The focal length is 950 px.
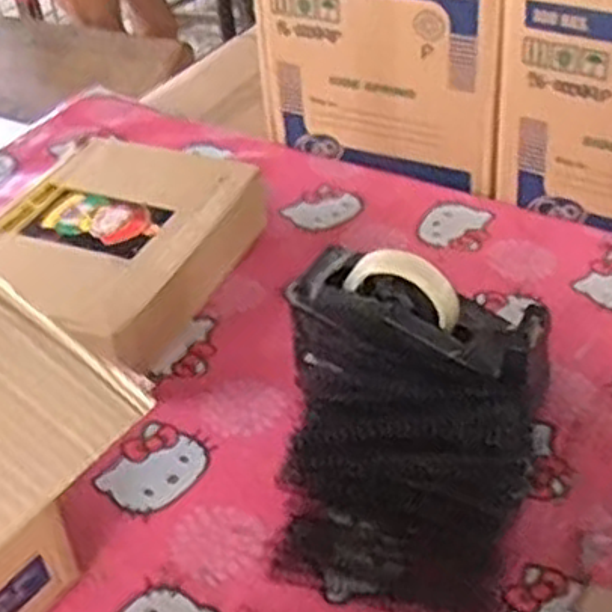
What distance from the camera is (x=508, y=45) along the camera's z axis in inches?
34.36

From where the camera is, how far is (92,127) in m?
1.166

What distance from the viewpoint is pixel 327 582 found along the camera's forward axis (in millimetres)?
661

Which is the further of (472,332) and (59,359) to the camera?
(472,332)

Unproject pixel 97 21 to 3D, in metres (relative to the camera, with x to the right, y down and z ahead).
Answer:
(-0.458, -0.623, 2.069)

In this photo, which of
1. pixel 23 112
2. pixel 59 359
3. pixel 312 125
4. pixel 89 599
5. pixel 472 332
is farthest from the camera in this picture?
pixel 23 112

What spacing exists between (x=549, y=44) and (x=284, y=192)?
12.88 inches

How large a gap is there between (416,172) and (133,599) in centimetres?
55.7

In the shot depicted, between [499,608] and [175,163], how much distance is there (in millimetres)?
526

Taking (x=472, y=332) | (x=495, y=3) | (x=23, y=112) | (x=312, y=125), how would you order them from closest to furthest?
(x=472, y=332) → (x=495, y=3) → (x=312, y=125) → (x=23, y=112)

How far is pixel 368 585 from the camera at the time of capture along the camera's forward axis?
66.3 cm

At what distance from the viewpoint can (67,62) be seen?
6.077 ft

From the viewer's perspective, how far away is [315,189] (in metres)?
1.030

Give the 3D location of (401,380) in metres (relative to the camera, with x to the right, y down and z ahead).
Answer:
(0.068, 0.053, 0.682)

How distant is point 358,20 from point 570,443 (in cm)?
47.6

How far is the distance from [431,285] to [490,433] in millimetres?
133

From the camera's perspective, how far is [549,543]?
67.3 centimetres

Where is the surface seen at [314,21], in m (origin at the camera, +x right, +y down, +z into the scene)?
(0.008, -0.296, 0.973)

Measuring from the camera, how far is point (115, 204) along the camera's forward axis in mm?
909

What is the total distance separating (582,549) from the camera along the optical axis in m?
0.668

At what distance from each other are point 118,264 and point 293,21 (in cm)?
33.8

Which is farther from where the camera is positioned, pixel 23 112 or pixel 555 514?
pixel 23 112
